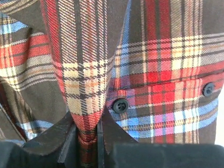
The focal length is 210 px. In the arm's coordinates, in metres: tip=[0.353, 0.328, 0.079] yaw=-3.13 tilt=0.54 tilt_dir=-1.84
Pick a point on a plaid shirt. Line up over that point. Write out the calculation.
Plaid shirt: at (83, 50)
Spot straight below the gripper: (90, 106)
Offset right in the image ≈ -0.007 m
Offset up in the image ≈ 0.051 m
Image right, in the arm's axes = (cos(yaw), sin(yaw)) = (cos(-3.13), sin(-3.13)) = (-1.000, -0.012)
Image up, in the arm's axes = (-sin(yaw), cos(yaw)) = (0.012, -1.000)
Move = offset right × image right + offset up × image up = -0.007 × (-1.000, -0.012) + 0.051 × (0.012, -1.000) = (0.008, -0.051) m
Goal = tip + move = (0.353, 0.328) + (0.008, -0.051) = (0.361, 0.277) m
Distance to move = √(0.008² + (-0.051)²) = 0.052 m
Lined up before the move (within 0.02 m)? 0.052 ≥ 0.02, so no
